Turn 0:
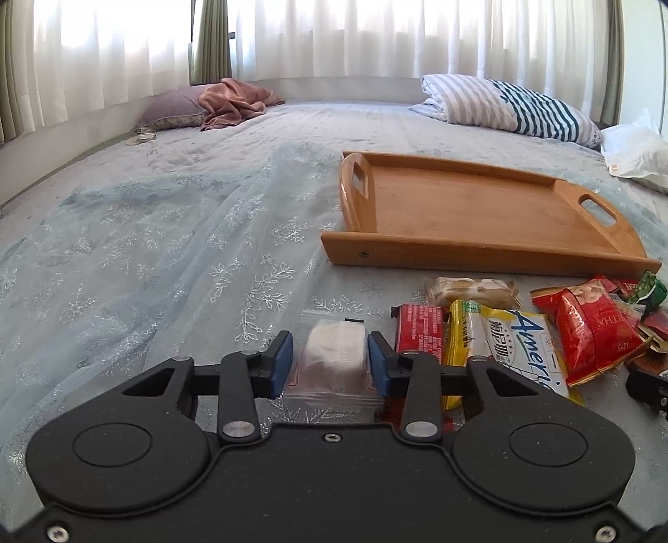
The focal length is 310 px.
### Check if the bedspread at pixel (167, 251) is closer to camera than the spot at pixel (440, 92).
Yes.

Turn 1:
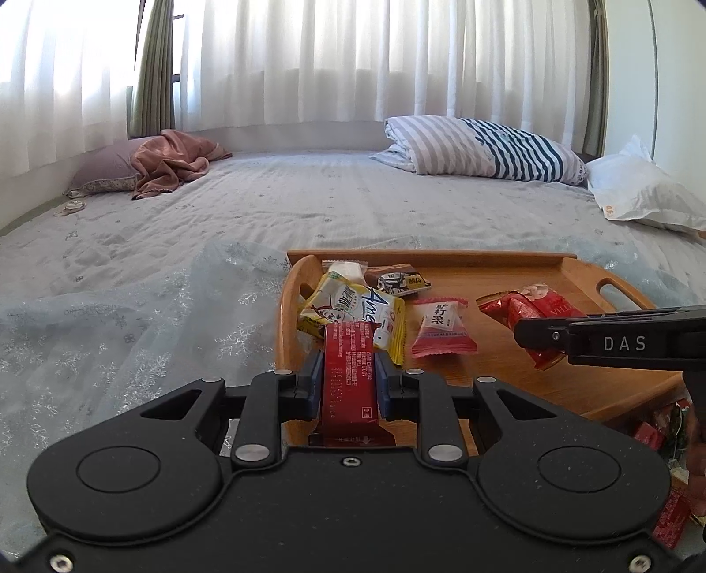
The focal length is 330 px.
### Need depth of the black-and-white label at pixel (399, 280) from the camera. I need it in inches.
11.6 inches.

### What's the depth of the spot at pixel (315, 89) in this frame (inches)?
52.4 inches.

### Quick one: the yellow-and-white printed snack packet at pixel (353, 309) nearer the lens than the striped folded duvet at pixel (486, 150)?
Yes.

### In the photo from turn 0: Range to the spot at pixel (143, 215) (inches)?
12.5 inches.

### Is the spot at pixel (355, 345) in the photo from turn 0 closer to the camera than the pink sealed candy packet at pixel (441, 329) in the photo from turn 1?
Yes.

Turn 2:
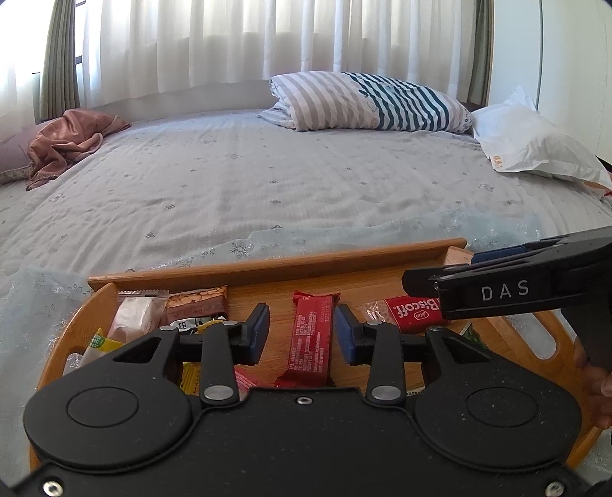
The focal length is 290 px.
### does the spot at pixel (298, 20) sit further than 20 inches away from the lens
Yes.

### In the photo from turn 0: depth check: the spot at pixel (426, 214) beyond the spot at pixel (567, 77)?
No.

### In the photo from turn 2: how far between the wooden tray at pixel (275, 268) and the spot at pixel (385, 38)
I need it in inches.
59.3 inches.

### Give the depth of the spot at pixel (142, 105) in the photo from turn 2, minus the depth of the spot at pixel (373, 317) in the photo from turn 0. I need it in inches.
37.2 inches.

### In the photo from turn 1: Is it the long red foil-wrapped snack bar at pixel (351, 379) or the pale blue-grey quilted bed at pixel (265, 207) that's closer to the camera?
The long red foil-wrapped snack bar.

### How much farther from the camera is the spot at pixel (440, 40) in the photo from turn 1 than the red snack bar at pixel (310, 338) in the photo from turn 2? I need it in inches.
41.4 inches.

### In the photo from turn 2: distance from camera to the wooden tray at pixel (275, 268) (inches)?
9.3 inches.

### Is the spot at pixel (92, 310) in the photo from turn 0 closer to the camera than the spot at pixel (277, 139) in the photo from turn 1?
Yes.

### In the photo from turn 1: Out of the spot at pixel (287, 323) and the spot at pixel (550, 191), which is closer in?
The spot at pixel (287, 323).

